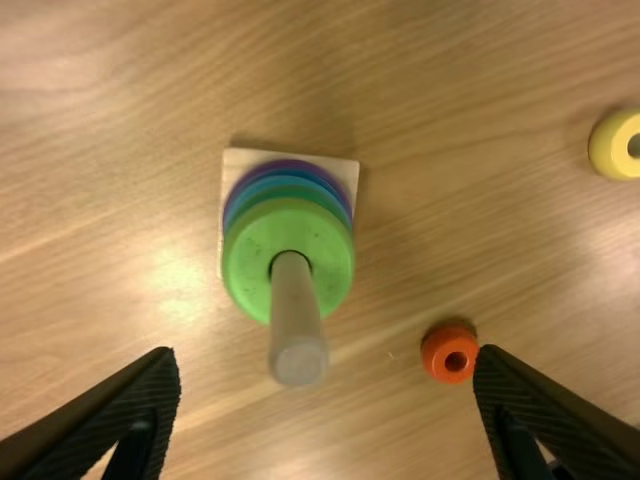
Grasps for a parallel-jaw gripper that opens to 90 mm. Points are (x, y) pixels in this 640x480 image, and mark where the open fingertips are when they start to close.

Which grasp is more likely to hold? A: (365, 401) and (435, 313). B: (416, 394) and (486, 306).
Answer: B

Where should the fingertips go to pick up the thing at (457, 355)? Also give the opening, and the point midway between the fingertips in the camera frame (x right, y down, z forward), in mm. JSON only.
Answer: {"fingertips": [[413, 335], [469, 357]], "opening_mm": 52, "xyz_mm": [92, 84, 300]}

